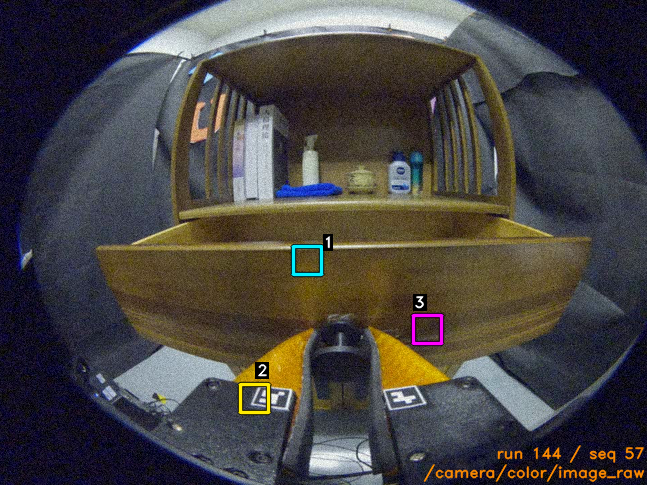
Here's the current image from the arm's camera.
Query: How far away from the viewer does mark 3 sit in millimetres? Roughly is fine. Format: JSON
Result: {"result_mm": 141}
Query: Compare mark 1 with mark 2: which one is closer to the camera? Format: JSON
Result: {"result": "mark 2"}
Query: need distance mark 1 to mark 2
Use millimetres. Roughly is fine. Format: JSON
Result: {"result_mm": 91}
